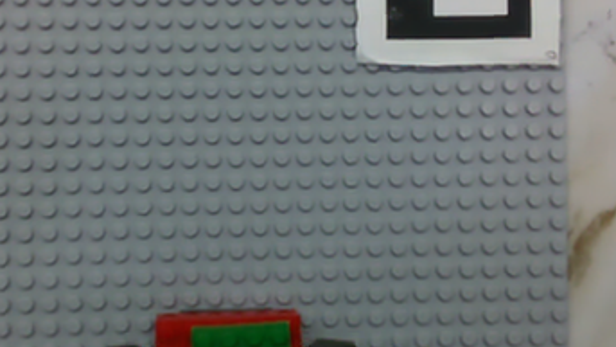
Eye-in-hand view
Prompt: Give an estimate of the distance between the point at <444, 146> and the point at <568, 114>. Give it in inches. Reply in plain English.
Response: They're about 1.8 inches apart.

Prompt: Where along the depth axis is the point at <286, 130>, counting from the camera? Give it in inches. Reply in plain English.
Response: Looks like 11.0 inches.

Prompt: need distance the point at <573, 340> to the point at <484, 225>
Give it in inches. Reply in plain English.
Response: It's about 2.1 inches.

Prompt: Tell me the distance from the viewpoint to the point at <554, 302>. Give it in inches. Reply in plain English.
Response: Somewhere near 11.7 inches.

